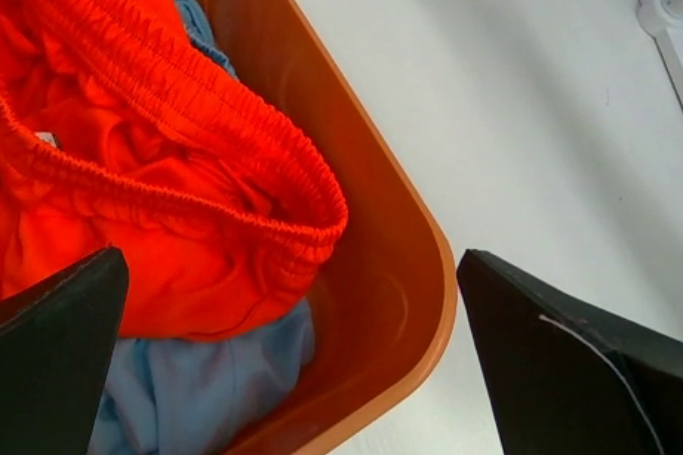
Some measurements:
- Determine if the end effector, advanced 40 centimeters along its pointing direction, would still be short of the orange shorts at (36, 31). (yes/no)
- no
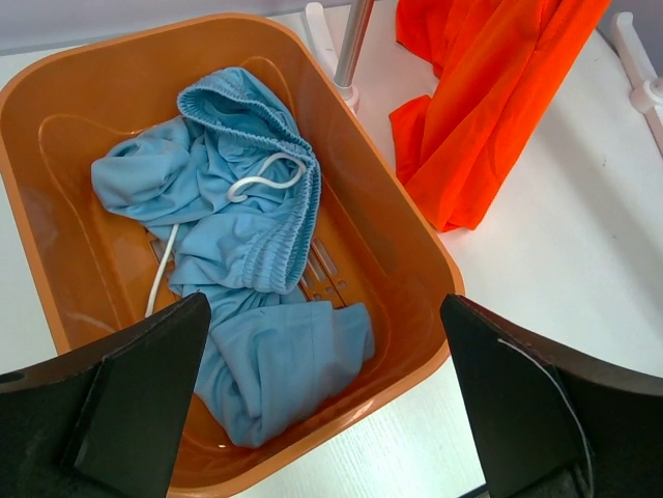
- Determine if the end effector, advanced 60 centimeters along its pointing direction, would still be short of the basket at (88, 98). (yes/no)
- no
